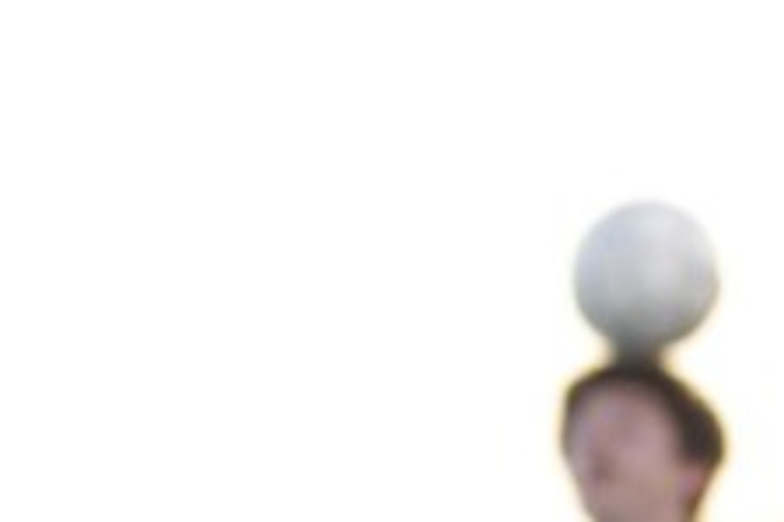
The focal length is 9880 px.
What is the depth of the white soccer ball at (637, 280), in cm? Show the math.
Opposite edges: (646, 200), (646, 359)
Actual size ≈ 20.2 cm
Size in the image = 359 - 200 = 159 px
Depth = focal length · actual size / size in the image = 9880 · 20.2 / 159 = 1255.2 cm
